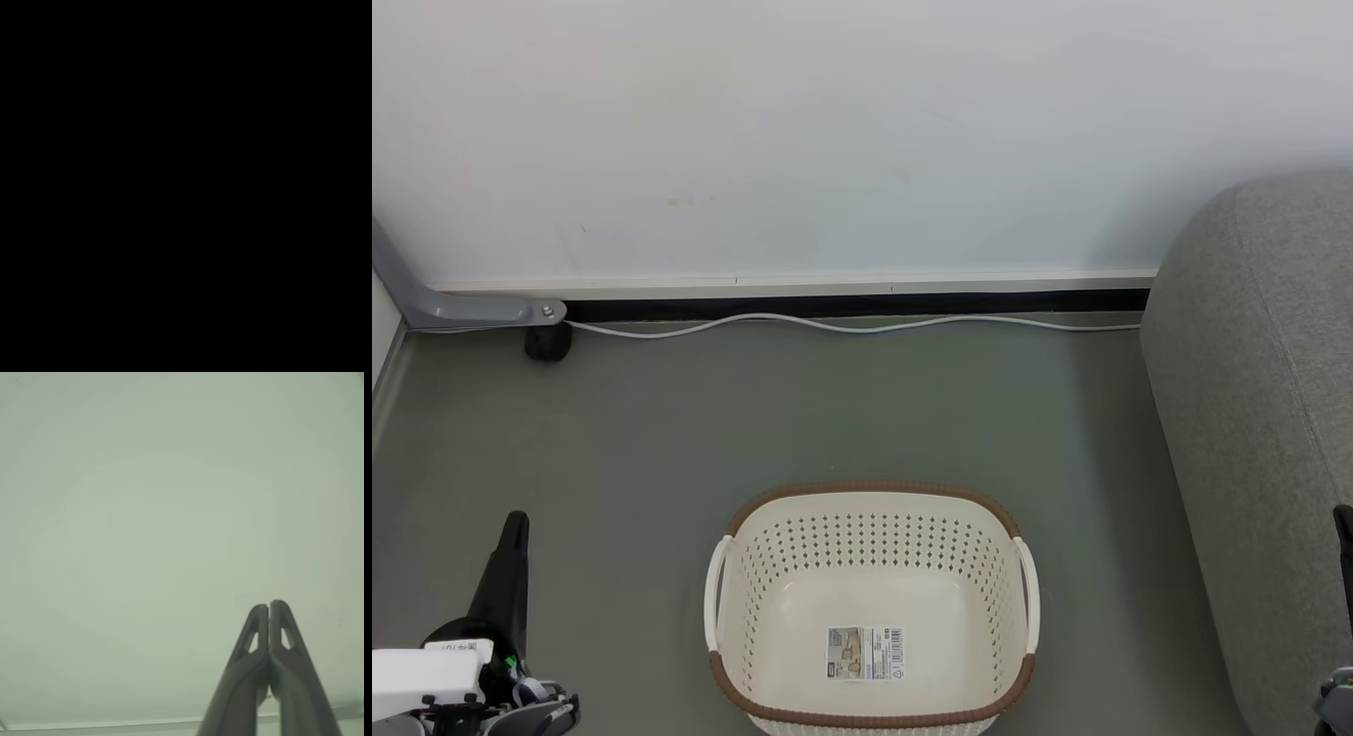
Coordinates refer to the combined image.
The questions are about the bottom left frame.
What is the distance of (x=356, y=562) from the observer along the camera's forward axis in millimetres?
739

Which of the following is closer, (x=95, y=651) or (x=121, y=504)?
(x=121, y=504)

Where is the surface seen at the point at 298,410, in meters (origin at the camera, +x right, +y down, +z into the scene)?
(0.236, -0.301, 0.619)

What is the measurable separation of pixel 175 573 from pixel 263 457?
35.4 centimetres

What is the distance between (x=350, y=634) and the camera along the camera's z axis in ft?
2.755

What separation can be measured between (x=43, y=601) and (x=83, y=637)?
14.0 cm

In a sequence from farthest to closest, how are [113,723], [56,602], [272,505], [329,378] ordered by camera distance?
[113,723] → [56,602] → [272,505] → [329,378]

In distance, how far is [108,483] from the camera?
73.0 cm

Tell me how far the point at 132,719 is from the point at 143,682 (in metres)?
0.185

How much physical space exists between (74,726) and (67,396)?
0.986 metres

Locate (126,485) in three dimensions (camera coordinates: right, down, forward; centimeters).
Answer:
(-11.5, -14.7, 72.8)

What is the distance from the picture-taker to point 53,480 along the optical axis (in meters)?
0.740

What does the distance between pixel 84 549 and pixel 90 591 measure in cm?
11.8

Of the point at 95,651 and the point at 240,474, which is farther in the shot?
the point at 95,651

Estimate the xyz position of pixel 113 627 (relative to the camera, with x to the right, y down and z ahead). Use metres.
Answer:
(-0.185, 0.204, 0.899)

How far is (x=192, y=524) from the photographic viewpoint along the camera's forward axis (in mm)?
749

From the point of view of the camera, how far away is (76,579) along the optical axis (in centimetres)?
84.5

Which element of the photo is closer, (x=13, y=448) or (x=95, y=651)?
(x=13, y=448)

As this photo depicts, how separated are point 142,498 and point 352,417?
0.490 m

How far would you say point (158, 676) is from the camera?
3.162 ft

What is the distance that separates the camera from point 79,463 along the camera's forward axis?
71.9 centimetres

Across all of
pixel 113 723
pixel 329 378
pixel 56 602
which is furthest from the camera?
pixel 113 723

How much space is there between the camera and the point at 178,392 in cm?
63.8
